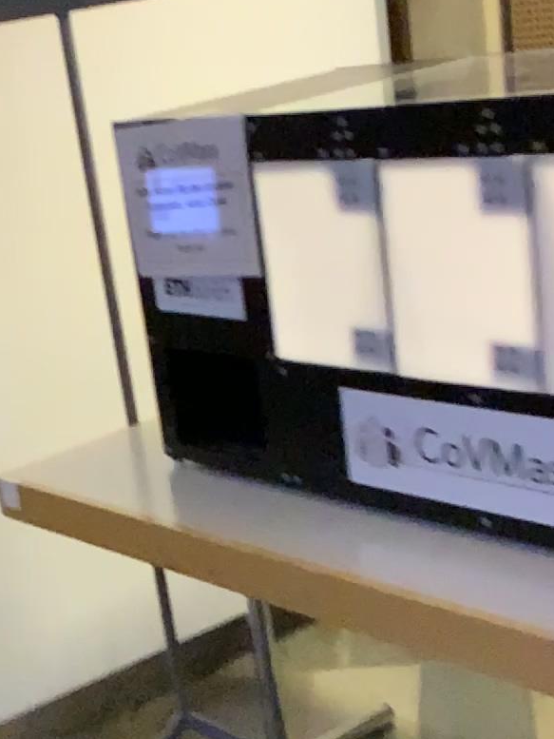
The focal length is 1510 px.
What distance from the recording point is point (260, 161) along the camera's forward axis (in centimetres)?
199

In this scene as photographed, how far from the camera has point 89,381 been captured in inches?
115

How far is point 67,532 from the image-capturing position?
223 centimetres

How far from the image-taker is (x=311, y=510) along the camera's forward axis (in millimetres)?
2049

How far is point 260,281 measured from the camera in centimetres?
206

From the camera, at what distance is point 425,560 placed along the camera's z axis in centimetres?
183

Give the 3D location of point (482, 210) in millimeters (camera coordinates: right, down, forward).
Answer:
(224, -173, 1728)

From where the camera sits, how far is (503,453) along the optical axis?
1791 mm

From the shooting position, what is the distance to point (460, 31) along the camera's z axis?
3217 millimetres

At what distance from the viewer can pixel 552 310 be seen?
1.69 meters
